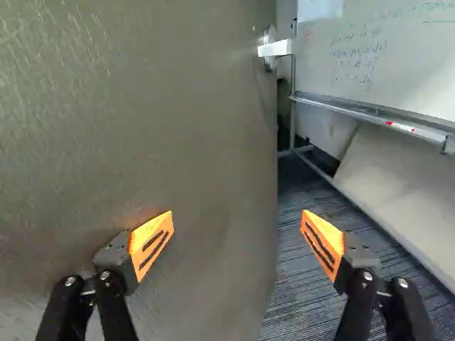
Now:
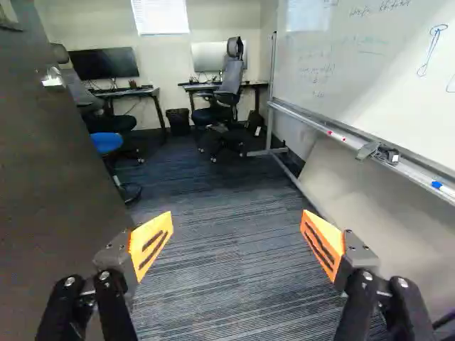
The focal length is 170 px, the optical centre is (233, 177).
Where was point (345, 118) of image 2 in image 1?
[409, 105]
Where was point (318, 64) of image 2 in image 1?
[361, 44]
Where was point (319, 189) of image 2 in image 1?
[365, 190]
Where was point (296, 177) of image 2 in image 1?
[332, 178]
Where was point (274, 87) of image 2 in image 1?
[297, 80]
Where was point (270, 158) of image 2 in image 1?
[295, 159]
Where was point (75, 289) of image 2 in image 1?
on the gripper
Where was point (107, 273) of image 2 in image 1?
on the gripper
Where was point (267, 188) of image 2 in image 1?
[300, 193]
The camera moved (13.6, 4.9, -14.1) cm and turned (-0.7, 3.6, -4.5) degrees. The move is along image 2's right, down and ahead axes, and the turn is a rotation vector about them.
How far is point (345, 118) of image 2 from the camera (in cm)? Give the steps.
Same point in image 1: (409, 105)
Lens distortion: too large to triangulate
Depth by eye ≈ 89.0 cm
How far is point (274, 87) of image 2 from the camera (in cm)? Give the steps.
Same point in image 1: (297, 80)
Lens distortion: small
With the camera's turn undone = (297, 80) rotated by (0.7, -3.6, 4.5) degrees = (293, 84)
Disparity in x = 293 − 274 = 19 px
Pixels from centre = 293 − 233 = 60 px
Depth = (focal length × move right − pixels from centre × move ahead) / disparity = (170 × 13.6 − 60 × (-14.1)) / 19 = (2312 − (-846)) / 19 = 3158 / 19 = 166.2 cm
